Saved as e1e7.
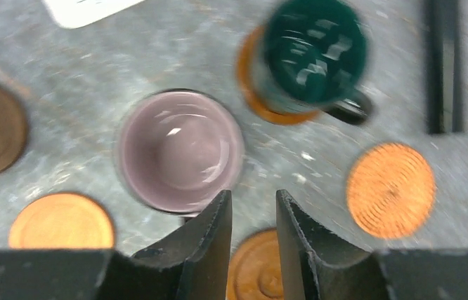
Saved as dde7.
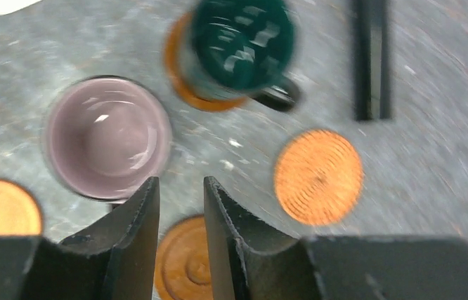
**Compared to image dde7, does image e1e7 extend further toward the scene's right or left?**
left

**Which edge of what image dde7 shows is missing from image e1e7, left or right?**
right

